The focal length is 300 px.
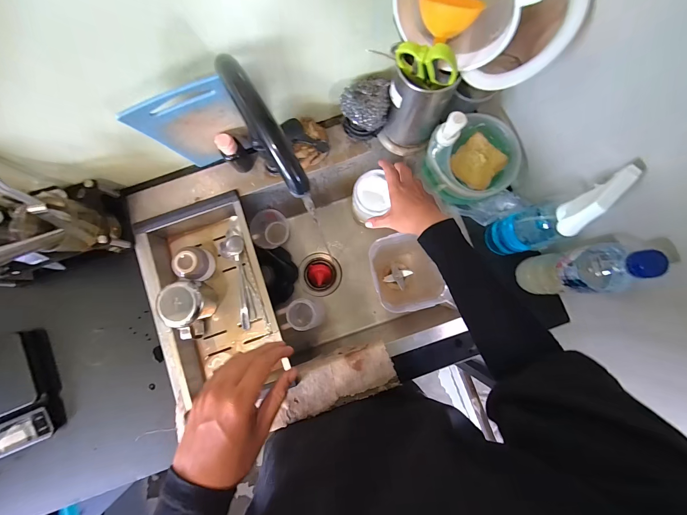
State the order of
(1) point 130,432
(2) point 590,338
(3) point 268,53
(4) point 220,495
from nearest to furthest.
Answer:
(4) point 220,495 → (3) point 268,53 → (2) point 590,338 → (1) point 130,432

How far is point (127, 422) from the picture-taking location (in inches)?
21.83

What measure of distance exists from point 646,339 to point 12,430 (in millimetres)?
1016

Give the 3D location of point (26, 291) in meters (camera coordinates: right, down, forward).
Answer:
(-0.607, 0.066, 0.573)

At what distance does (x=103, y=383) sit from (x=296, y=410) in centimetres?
36.3

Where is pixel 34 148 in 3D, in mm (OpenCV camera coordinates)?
(-446, -157, 432)

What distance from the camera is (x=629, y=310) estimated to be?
1.391ft

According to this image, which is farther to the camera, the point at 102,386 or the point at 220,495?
the point at 102,386

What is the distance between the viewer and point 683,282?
340mm

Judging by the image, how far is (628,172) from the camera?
1.078ft

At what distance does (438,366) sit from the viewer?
0.54 meters

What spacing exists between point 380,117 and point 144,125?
0.34 m

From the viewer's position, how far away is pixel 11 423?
0.53 metres

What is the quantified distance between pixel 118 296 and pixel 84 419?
226 mm

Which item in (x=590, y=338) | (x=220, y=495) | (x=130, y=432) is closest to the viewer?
(x=220, y=495)

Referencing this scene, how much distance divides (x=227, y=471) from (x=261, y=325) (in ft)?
1.10

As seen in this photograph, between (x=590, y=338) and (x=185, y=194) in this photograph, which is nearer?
(x=590, y=338)

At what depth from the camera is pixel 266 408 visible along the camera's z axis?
309 millimetres

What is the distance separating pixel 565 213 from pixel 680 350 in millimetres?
215

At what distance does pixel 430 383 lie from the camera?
140.1cm

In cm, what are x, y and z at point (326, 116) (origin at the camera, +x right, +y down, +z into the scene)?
(-3.4, -27.4, 58.0)

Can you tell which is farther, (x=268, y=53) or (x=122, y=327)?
(x=122, y=327)

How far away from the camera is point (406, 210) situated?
0.46 meters
